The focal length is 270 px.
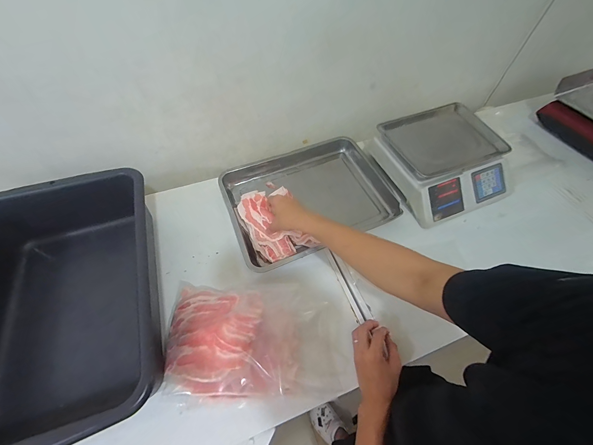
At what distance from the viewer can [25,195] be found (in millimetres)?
584

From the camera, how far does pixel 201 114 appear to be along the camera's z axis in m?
0.759

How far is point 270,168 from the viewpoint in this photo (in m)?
0.844

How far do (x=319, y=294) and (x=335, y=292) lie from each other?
42 millimetres

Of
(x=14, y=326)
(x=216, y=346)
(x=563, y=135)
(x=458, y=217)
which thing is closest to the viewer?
(x=216, y=346)

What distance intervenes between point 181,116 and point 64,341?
1.944 feet

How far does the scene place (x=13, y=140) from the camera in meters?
0.644

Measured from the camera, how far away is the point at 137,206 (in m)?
0.587

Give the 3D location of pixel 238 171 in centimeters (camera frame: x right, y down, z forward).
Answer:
(-17.3, -15.3, 81.5)

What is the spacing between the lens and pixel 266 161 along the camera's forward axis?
2.767 feet

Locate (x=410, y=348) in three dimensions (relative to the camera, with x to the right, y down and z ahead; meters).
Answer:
(0.241, 0.267, 0.574)

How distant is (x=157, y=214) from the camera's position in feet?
2.473

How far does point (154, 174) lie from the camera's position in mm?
833

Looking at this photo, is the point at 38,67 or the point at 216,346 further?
the point at 38,67

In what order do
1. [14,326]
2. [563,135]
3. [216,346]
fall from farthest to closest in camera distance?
1. [563,135]
2. [14,326]
3. [216,346]

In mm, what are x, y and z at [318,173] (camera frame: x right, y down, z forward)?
(68, -154, 857)

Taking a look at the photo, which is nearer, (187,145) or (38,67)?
(38,67)

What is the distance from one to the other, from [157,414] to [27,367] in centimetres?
27.9

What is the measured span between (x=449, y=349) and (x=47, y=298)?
3.178 ft

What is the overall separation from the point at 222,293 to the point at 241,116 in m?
0.518

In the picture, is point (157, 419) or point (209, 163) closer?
point (157, 419)

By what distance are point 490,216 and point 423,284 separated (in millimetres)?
468

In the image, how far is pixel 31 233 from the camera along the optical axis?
635 mm
